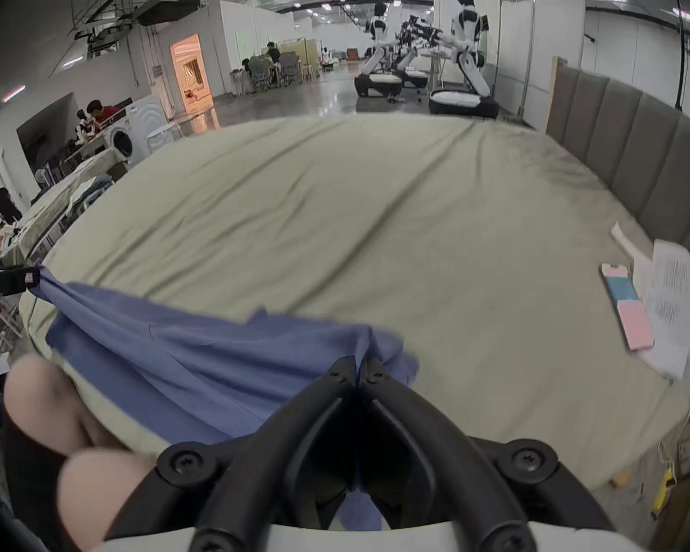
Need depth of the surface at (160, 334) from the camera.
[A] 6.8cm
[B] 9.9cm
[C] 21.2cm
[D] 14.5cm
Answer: C
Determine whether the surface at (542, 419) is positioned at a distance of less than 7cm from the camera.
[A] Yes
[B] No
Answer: B
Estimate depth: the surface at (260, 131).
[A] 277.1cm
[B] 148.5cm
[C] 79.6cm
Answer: C
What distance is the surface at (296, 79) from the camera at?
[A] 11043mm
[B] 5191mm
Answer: B
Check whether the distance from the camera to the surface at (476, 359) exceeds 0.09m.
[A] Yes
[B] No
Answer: A
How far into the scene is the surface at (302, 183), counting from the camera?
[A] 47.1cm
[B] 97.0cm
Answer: A
